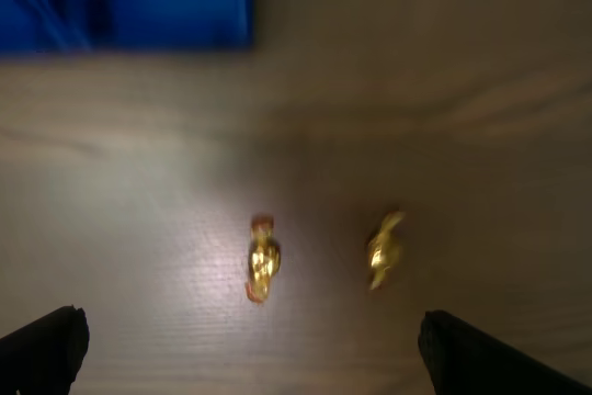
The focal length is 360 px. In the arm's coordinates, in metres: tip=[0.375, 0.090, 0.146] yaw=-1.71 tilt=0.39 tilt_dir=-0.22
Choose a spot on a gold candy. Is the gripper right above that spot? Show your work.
Gold candy: pixel (264, 250)
Going straight down, the gripper lands at: (252, 219)
Gap right in the image ~ 0.009 m
Gap up in the image ~ -0.022 m
Image right, in the arm's axes = (cos(yaw), sin(yaw)) = (cos(-1.71), sin(-1.71)) = (-0.139, -0.990)
Image up, in the arm's axes = (-sin(yaw), cos(yaw)) = (0.990, -0.139)
Move = gap right * image right + gap up * image up = 0.009 * (-0.139, -0.990) + (-0.022) * (0.990, -0.139) = (-0.023, -0.006) m
Goal = tip + move = (0.375, 0.090) + (-0.023, -0.006) = (0.352, 0.084) m
Length of the move = sqrt((-0.023)**2 + (-0.006)**2) = 0.024 m
Lined up (within 0.02 m)? 0.024 >= 0.02, so no
